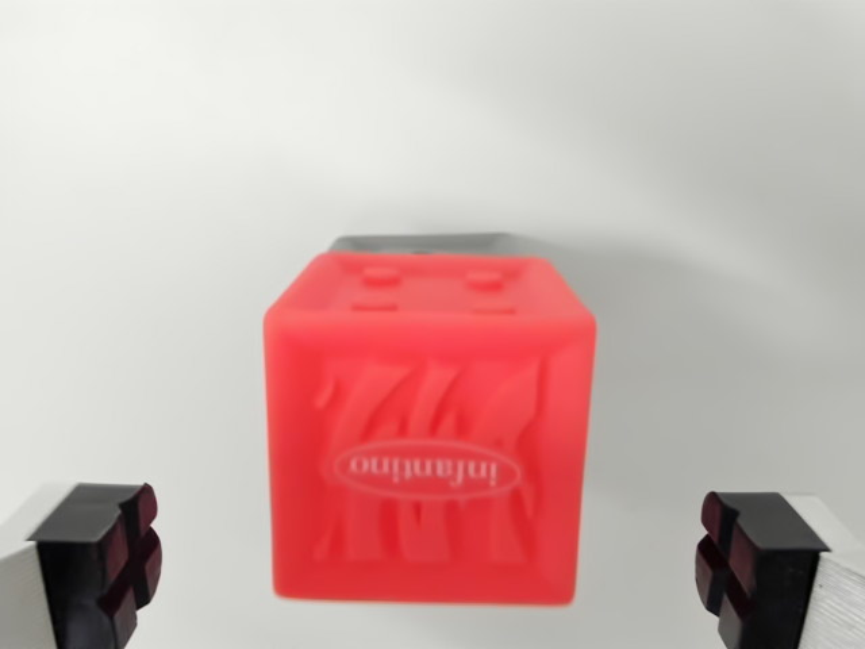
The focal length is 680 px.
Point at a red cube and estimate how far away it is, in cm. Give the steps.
Location: (430, 375)
Edge pixels: (269, 425), (585, 430)
Apparent span = √((585 - 269)² + (430 - 425)²) = 316 px
Physical span ≈ 5.4 cm
Depth = focal length × physical span / apparent span = 680 × 5.4 / 316 = 11.6 cm
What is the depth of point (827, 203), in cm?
21.1
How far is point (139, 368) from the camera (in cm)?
22.5
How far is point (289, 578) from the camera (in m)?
0.123
